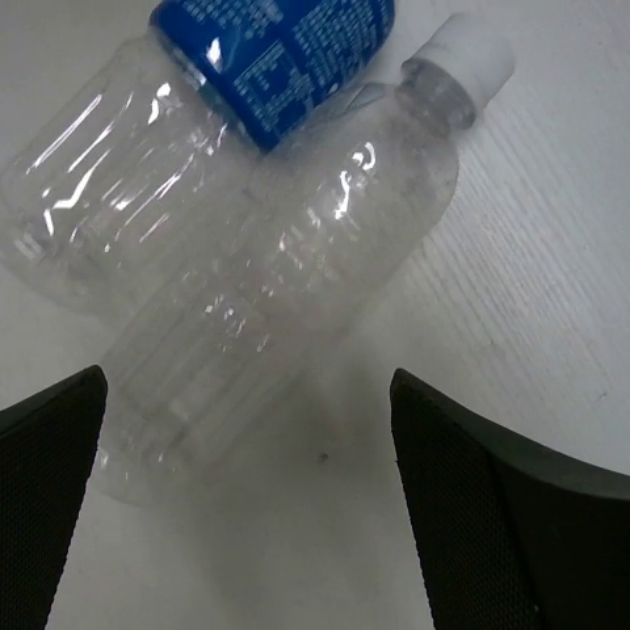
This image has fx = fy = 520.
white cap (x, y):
470,61
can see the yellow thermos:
0
